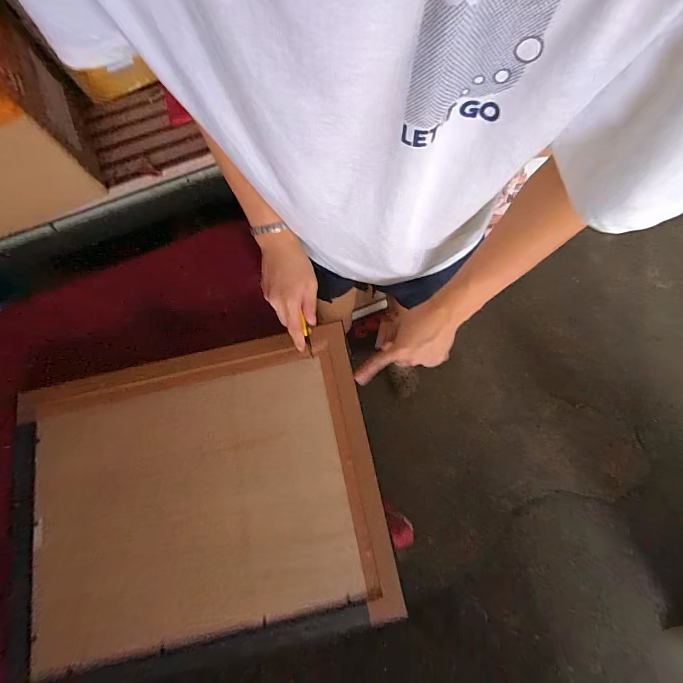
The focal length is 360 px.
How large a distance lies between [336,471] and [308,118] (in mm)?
445

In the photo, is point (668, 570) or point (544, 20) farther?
point (668, 570)

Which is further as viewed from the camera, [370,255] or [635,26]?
[370,255]

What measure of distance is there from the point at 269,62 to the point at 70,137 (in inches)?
22.94

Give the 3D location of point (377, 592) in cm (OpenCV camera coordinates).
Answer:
(4.9, 33.4, 48.0)

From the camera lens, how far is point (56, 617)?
496 mm

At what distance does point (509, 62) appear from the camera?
0.201 meters

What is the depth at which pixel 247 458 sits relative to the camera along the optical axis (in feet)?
1.767

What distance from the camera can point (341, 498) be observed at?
0.521m

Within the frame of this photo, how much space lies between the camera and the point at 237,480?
0.533 m

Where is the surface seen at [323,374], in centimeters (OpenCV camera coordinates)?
(-2.7, 5.0, 55.9)

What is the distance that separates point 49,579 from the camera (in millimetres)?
507

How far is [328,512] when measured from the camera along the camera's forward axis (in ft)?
1.704

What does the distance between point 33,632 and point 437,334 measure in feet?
2.203

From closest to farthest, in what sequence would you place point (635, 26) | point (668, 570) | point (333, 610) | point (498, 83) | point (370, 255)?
point (635, 26) → point (498, 83) → point (370, 255) → point (333, 610) → point (668, 570)

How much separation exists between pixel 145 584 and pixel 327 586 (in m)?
0.252

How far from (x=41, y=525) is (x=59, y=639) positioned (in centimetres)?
14.6

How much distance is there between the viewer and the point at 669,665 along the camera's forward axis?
108.5 cm

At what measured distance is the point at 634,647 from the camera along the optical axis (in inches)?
43.91

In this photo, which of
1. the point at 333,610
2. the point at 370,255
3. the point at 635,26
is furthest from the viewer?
the point at 333,610

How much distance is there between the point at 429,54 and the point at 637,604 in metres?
1.720

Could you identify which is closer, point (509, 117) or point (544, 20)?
point (544, 20)

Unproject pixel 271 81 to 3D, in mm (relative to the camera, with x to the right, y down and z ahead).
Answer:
(-46, -172, 235)
